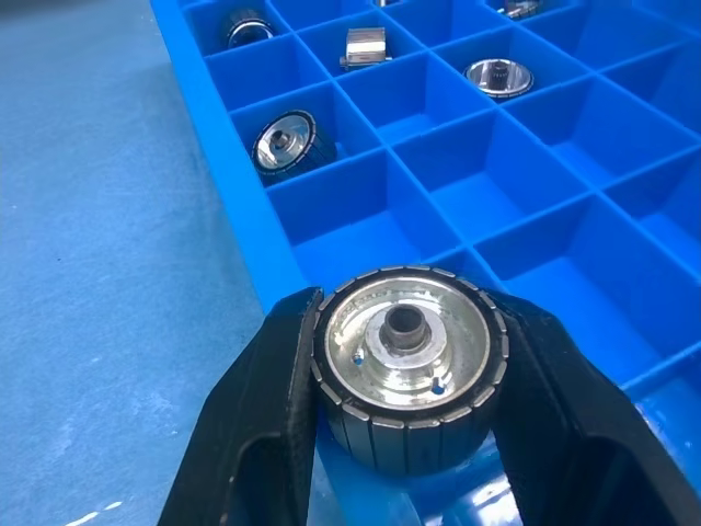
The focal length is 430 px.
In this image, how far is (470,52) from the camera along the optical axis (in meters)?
0.21

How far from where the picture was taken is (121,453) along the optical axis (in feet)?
0.47

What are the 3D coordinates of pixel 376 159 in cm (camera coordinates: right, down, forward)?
(1.0, -4.1, 16.6)

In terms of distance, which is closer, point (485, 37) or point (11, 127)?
point (485, 37)

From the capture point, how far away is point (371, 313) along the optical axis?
0.270 feet

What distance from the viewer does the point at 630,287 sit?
5.63 inches

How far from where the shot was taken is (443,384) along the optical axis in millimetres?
71

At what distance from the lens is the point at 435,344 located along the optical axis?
0.238ft

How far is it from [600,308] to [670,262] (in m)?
0.03

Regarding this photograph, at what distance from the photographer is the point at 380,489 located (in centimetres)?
8.3

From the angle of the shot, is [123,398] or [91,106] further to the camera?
[91,106]

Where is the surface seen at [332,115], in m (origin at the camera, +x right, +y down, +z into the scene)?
(-0.009, -0.072, 0.203)

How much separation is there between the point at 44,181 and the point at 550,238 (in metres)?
0.26

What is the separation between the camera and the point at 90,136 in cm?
26.1

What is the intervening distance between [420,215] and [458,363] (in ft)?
0.29

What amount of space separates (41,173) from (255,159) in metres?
0.15

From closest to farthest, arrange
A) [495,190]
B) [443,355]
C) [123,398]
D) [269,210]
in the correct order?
1. [443,355]
2. [269,210]
3. [123,398]
4. [495,190]

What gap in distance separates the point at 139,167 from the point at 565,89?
0.22m

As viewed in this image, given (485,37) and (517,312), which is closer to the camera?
(517,312)

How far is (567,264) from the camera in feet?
0.54

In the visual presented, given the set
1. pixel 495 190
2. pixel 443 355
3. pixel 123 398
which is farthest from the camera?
pixel 495 190

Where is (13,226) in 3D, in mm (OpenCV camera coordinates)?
(-176, -21, 220)

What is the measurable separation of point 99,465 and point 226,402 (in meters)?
0.12
